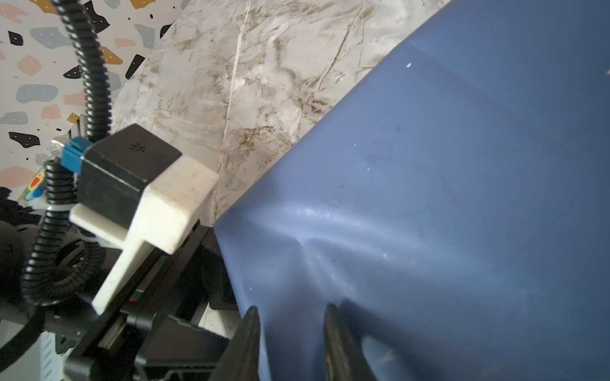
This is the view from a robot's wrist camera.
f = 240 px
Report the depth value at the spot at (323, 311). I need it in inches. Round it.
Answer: ~4 inches
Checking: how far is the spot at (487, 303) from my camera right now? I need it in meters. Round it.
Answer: ~0.08 meters
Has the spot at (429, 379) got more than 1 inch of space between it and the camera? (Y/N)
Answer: Y
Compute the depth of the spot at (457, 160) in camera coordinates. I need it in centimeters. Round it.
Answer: ~9 centimeters
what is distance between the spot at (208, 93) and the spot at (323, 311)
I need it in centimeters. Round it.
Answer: ~29 centimeters
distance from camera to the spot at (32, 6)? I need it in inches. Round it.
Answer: ~14 inches
